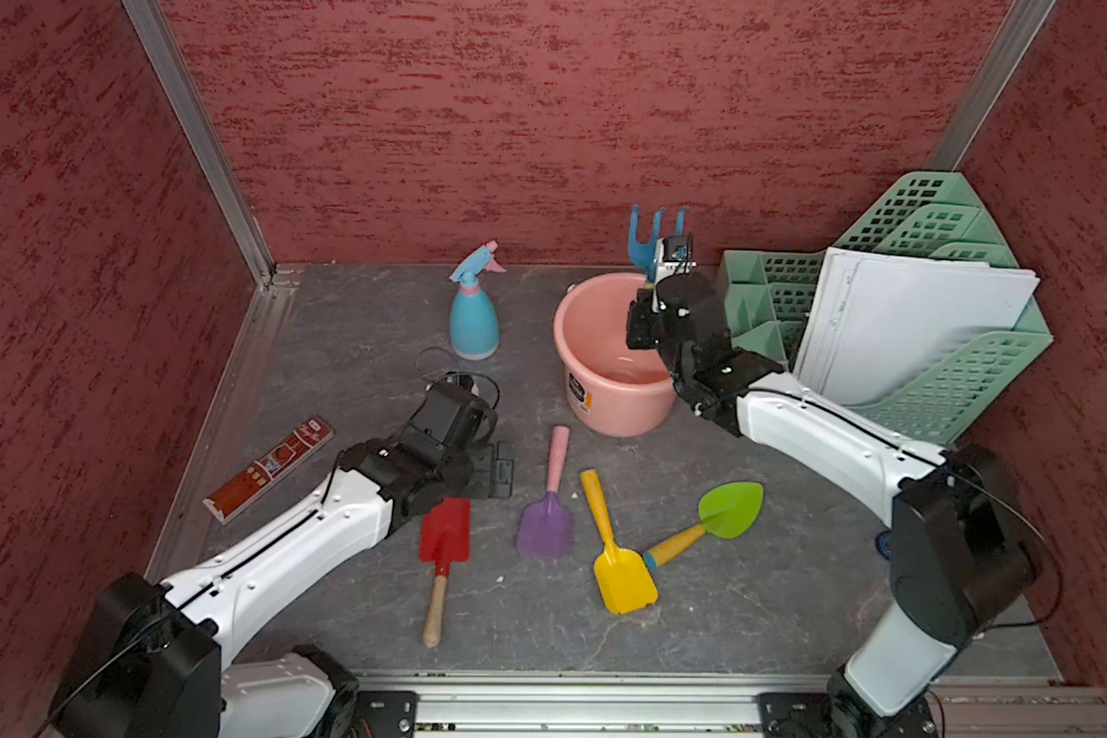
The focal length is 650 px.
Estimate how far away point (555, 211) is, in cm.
116.7
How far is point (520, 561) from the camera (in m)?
0.881
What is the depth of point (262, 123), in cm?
103.1
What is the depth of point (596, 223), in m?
1.187
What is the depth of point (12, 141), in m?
0.677
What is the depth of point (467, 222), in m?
1.186
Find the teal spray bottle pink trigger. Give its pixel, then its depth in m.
(475, 323), 1.068 m
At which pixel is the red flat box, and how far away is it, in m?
(227, 502), 0.919 m
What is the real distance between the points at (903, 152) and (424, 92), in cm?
78.7
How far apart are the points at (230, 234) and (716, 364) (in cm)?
90.6
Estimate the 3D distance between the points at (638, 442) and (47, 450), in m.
0.759
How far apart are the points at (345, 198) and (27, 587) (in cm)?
70.9
